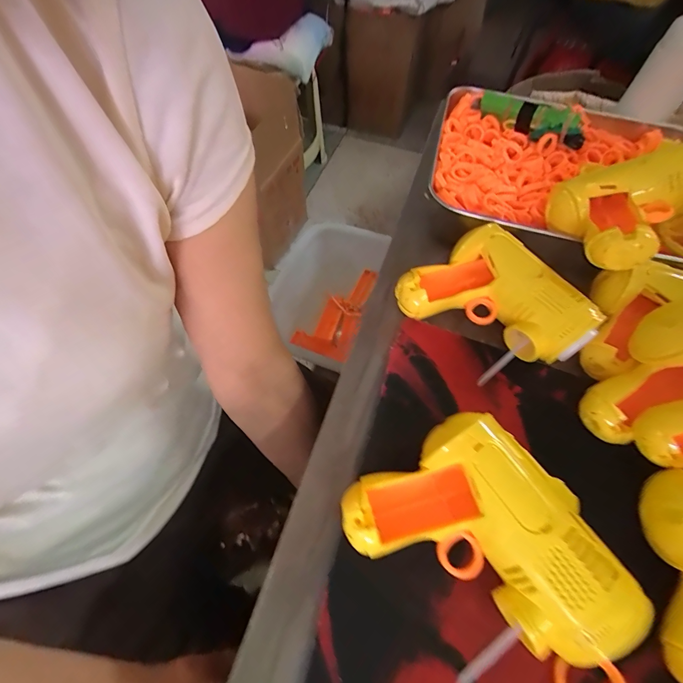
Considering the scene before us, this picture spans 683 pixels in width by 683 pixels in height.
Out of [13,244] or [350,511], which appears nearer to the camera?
[13,244]

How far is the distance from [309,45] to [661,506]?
58.23 inches

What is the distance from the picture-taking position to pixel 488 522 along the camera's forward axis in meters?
0.207

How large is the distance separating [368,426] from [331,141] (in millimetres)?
1789

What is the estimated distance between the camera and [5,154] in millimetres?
129

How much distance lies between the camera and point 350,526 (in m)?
0.215

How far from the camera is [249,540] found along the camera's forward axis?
425 mm

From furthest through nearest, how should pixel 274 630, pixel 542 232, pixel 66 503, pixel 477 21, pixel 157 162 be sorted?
pixel 477 21
pixel 542 232
pixel 66 503
pixel 274 630
pixel 157 162

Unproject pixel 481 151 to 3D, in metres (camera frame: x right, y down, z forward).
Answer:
(0.158, -0.214, 0.408)

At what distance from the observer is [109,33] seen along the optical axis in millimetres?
143

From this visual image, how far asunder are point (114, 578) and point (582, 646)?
38.3 centimetres

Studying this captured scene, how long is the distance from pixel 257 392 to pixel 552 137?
1.399 feet

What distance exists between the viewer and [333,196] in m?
1.652

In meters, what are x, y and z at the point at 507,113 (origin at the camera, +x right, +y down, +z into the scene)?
(0.193, -0.265, 0.423)

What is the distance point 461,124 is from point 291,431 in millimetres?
406

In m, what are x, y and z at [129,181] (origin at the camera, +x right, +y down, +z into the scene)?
(-0.095, -0.072, 0.162)

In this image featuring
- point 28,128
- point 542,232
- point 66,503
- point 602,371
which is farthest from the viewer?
point 542,232

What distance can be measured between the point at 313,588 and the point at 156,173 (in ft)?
0.798

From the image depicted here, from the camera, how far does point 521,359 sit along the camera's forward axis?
1.002 ft

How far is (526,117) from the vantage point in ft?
1.373

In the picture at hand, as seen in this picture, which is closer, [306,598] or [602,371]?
[306,598]

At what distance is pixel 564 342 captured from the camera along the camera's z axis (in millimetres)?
279
